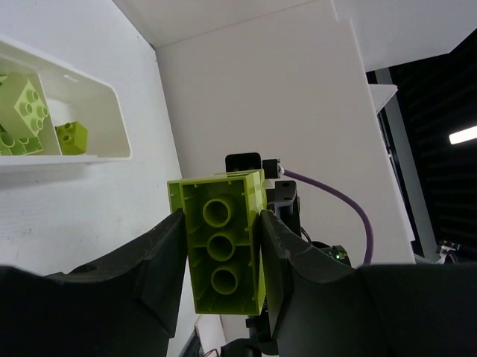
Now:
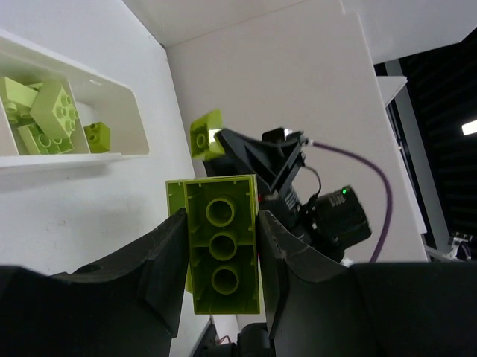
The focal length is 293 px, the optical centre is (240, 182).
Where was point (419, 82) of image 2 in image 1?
[409, 91]
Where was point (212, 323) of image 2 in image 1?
[197, 335]
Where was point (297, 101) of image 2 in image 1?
[288, 106]
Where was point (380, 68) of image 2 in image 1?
[370, 76]
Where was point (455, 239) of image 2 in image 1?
[442, 247]
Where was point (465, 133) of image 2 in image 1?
[452, 142]
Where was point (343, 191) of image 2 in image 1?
moved
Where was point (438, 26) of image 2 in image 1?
[428, 36]
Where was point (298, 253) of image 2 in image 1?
on the gripper
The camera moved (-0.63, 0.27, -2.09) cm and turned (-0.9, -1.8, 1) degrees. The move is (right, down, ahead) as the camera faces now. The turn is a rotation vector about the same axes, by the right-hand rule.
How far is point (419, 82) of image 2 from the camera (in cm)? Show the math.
Same point in image 1: (409, 91)
Lens distortion: small
Without the rotation = (409, 91) rotated by (0.9, 1.8, -1) degrees = (421, 81)
Shift in x = 421 - 419 = 2 px, too small to triangulate
Estimated depth ~ 349.4 cm
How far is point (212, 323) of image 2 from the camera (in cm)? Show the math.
Same point in image 1: (197, 335)
Lens distortion: small
Without the rotation = (197, 335) rotated by (0.9, 1.8, -1) degrees = (209, 329)
Shift in y = 329 - 323 = 6 px, too small to triangulate
Estimated depth ~ 62.6 cm
